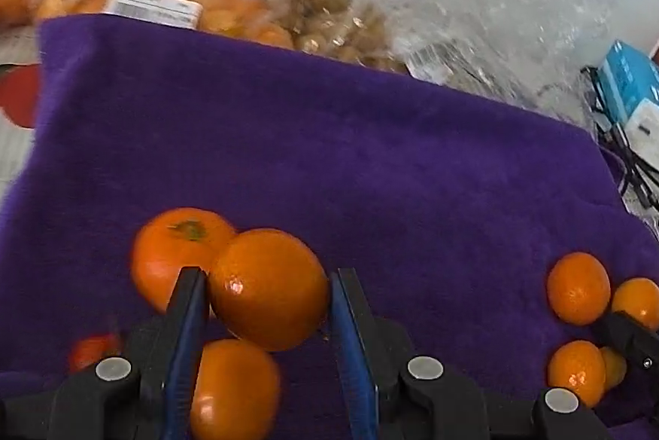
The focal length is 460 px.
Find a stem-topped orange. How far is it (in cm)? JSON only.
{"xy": [173, 245], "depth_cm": 15.3}
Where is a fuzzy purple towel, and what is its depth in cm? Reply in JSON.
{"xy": [349, 151], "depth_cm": 24.9}
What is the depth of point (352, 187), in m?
0.233
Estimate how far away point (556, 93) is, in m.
0.345
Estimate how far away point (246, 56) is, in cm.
23.5
